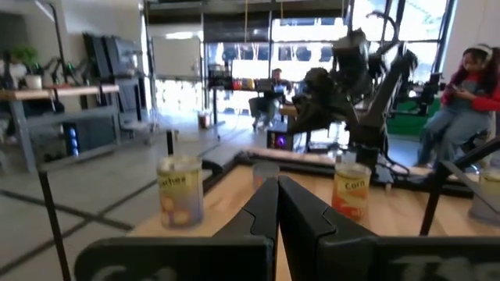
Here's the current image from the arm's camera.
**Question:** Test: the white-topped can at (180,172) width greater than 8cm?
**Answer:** no

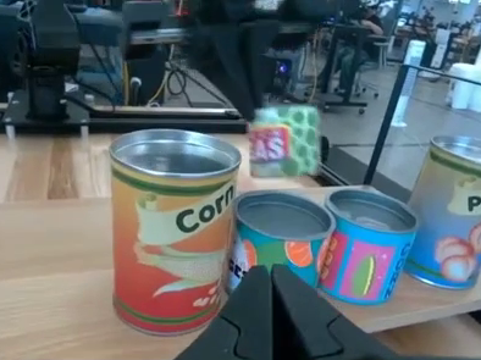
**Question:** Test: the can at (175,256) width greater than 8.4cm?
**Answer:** no

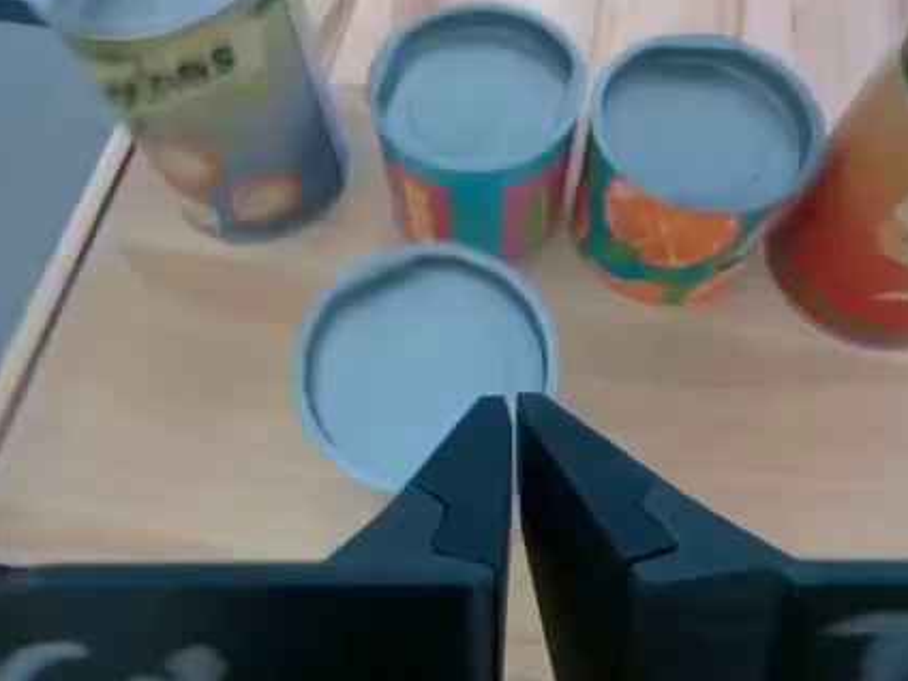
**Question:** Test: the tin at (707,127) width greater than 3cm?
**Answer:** yes

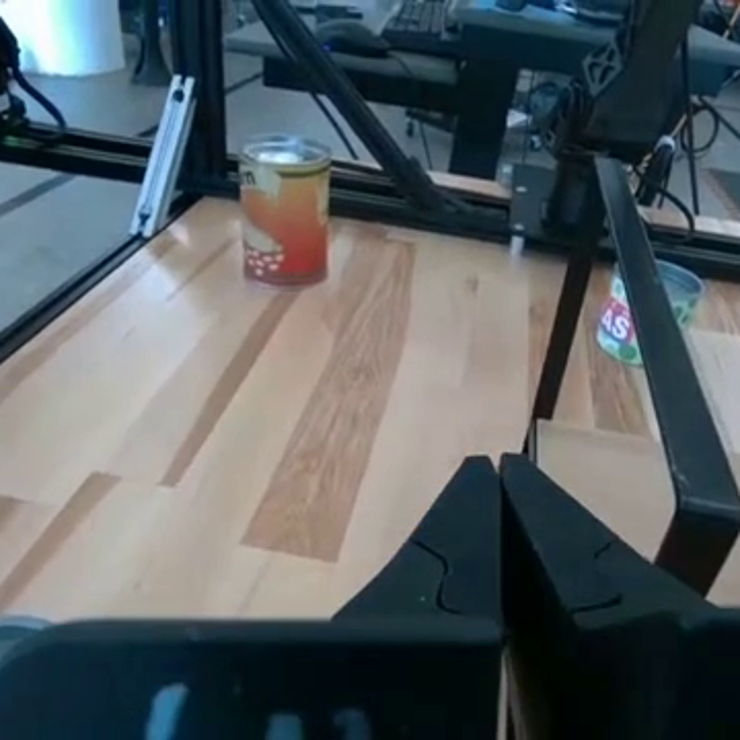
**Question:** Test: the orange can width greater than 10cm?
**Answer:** no

